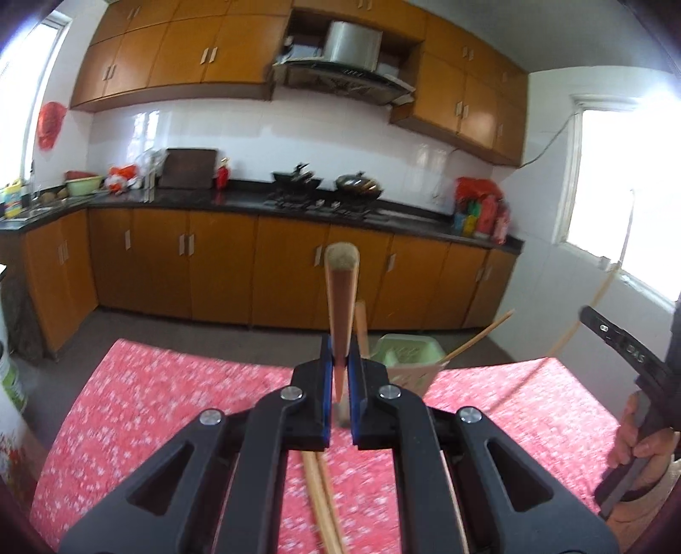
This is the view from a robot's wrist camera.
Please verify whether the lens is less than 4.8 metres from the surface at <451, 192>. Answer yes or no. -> yes
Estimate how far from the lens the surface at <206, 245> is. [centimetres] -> I'd estimate 125 centimetres.
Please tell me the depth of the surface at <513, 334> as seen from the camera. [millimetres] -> It's 1710 millimetres away.
